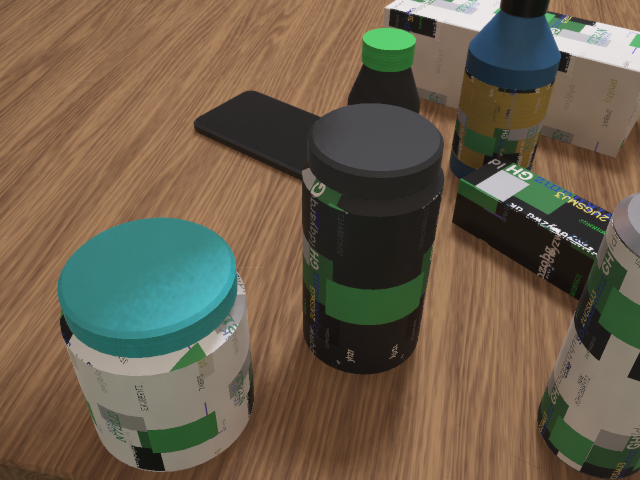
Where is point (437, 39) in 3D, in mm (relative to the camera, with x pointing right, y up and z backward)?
(97, 165, -544)

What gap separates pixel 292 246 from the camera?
0.431 meters

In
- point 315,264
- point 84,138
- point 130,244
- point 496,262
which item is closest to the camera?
point 130,244

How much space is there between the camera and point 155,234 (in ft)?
0.952

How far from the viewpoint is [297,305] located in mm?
391

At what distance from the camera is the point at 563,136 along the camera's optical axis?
0.529m

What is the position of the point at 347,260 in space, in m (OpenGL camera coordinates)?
(0.012, -0.009, -0.296)

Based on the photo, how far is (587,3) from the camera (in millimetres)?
760

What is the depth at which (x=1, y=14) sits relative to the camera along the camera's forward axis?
714 mm

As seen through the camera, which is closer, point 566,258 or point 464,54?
point 566,258

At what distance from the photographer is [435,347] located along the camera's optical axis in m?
0.368

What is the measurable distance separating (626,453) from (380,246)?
14.1cm

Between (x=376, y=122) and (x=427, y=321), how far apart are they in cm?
13.7

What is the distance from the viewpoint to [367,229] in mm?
282

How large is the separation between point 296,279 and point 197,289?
0.483 feet

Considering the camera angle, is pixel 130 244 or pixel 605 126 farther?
pixel 605 126

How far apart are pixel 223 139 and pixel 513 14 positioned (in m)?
0.231

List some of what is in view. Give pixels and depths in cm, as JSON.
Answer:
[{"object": "bottle", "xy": [505, 88], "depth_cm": 43.0}]
